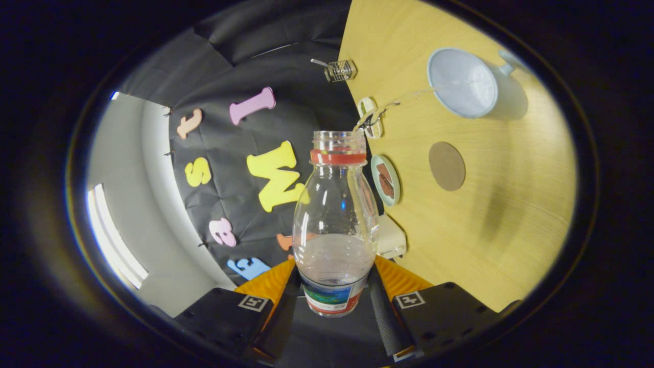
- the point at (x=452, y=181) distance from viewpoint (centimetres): 27.5
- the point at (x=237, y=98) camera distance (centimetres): 74.0
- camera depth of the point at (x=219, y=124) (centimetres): 78.9
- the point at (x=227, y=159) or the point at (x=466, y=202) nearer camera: point at (x=466, y=202)
